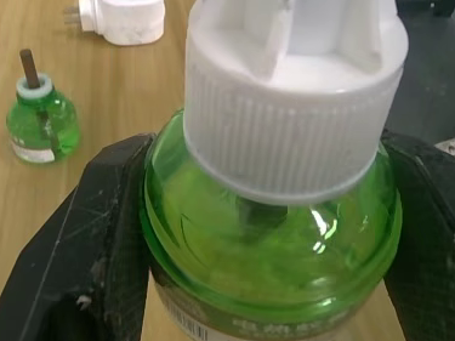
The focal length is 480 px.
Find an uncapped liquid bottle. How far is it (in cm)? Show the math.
Location: (41, 125)
Opposite edges: (11, 106), (73, 106)
Size in pixels = 73 − 11 = 62 px
Real size ≈ 3.5 cm
Distance from the camera = focal length × real size / size in pixels = 480 × 3.5 / 62 = 27.1 cm
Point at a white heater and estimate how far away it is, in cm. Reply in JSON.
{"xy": [124, 11], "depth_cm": 37.9}
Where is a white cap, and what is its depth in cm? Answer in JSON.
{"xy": [300, 21], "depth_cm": 5.7}
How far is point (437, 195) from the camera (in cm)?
6.8
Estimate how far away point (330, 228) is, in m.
0.067
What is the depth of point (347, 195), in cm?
6.7
